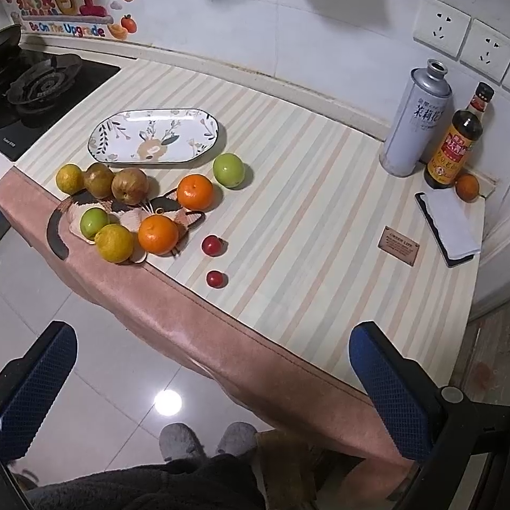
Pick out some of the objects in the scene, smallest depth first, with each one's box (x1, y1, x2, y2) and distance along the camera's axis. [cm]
- silver metal canister: [380, 59, 452, 177]; 41.7 cm
- red cherry: [206, 270, 226, 288]; 49.3 cm
- yellow fruit: [94, 224, 135, 263]; 49.6 cm
- soy sauce bottle: [424, 82, 494, 189]; 49.8 cm
- orange fruit: [138, 214, 179, 255]; 50.6 cm
- orange fruit: [455, 173, 480, 203]; 50.7 cm
- red cherry: [202, 235, 223, 256]; 51.7 cm
- green fruit: [80, 207, 109, 240]; 53.3 cm
- orange fruit: [177, 174, 214, 211]; 54.3 cm
- green fruit: [213, 153, 245, 188]; 56.1 cm
- yellow fruit: [55, 164, 84, 195]; 58.9 cm
- white floral tray: [88, 108, 219, 164]; 67.0 cm

